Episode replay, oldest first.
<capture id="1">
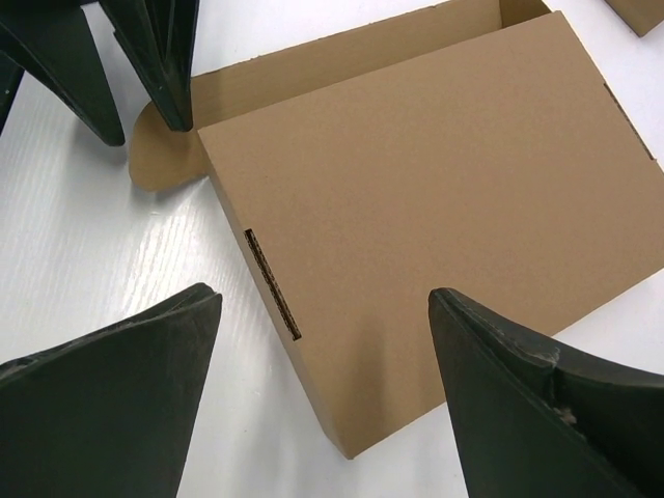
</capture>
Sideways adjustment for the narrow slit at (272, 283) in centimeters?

2.5 cm to the left.

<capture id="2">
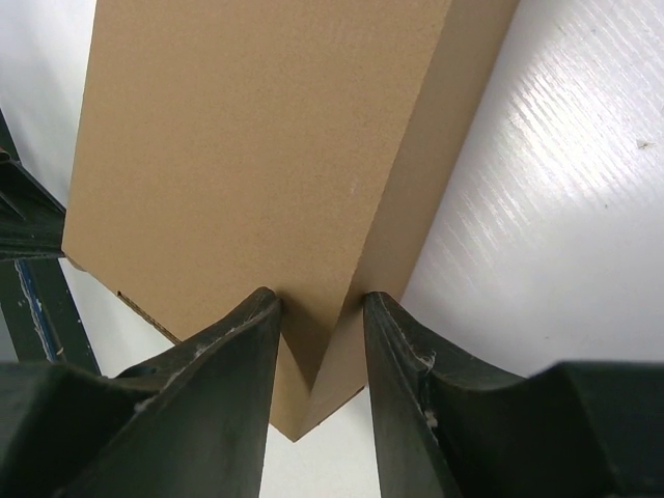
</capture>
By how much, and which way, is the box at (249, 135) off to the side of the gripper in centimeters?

2.8 cm to the left.

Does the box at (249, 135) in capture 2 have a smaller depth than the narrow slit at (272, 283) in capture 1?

Yes.

